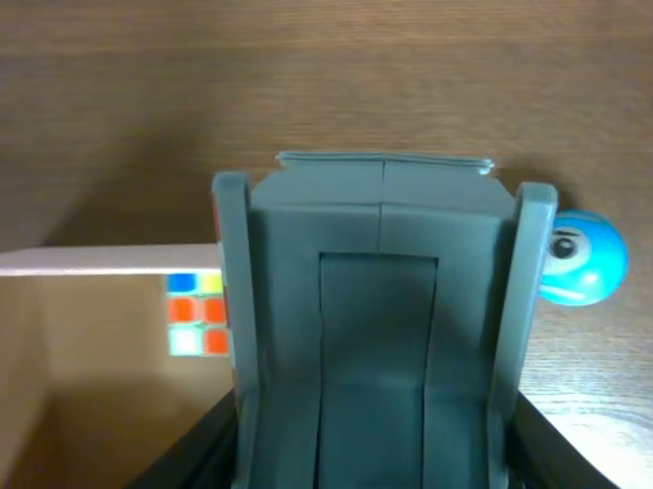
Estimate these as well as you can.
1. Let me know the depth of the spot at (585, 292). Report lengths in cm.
approx. 24.6 centimeters
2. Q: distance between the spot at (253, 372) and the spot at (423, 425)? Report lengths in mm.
approx. 32 millimeters
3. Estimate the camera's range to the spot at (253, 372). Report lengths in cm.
approx. 8.0 centimeters
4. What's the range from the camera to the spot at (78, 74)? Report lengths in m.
approx. 0.317 meters
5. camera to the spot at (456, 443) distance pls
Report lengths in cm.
approx. 7.8 centimeters
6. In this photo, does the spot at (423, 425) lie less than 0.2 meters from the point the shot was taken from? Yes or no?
yes
